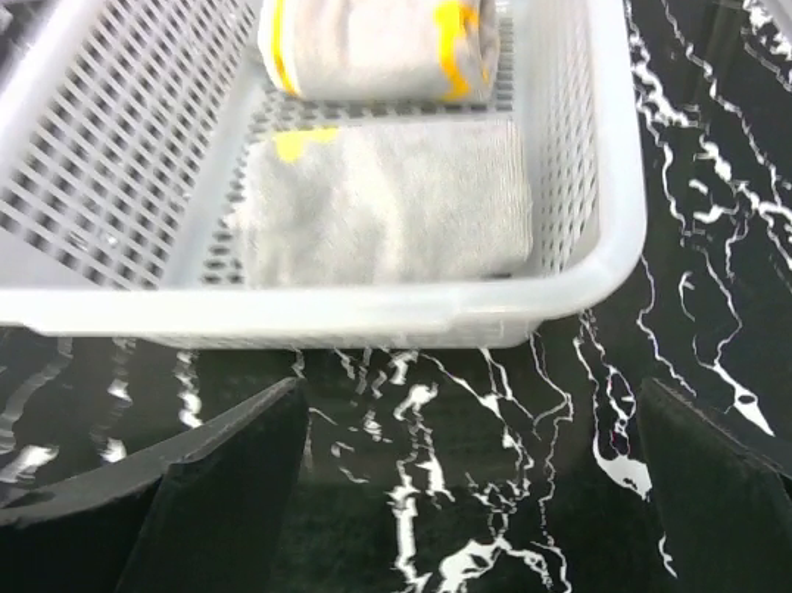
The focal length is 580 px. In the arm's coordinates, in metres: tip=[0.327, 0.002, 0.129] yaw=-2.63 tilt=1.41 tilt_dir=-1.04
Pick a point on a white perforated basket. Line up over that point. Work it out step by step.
White perforated basket: pixel (136, 100)
Going straight down, the gripper lands at: (499, 503)
Error right in the picture ~ -0.182 m
Error up in the picture ~ 0.191 m
Picture right, in the arm's axes = (cos(yaw), sin(yaw)) = (cos(-2.63), sin(-2.63)) = (-0.872, -0.490)
Picture up, in the arm's axes = (-sin(yaw), cos(yaw)) = (0.490, -0.872)
Move = error right * picture right + error up * picture up = -0.182 * (-0.872, -0.490) + 0.191 * (0.490, -0.872) = (0.252, -0.077) m
New position = tip + move = (0.327, 0.002) + (0.252, -0.077) = (0.579, -0.075) m
Distance to move = sqrt(0.252**2 + (-0.077)**2) = 0.264 m
Lined up before the move (within 0.02 m)? 0.264 >= 0.02, so no
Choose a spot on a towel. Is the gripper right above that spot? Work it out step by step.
Towel: pixel (351, 33)
Going straight down, the gripper lands at: (499, 503)
Error right in the picture ~ -0.076 m
Error up in the picture ~ 0.251 m
Picture right, in the arm's axes = (cos(yaw), sin(yaw)) = (cos(-2.63), sin(-2.63)) = (-0.872, -0.490)
Picture up, in the arm's axes = (-sin(yaw), cos(yaw)) = (0.490, -0.872)
Move = error right * picture right + error up * picture up = -0.076 * (-0.872, -0.490) + 0.251 * (0.490, -0.872) = (0.189, -0.182) m
New position = tip + move = (0.327, 0.002) + (0.189, -0.182) = (0.516, -0.180) m
Distance to move = sqrt(0.189**2 + (-0.182)**2) = 0.262 m
Lined up (within 0.02 m)? 0.262 >= 0.02, so no
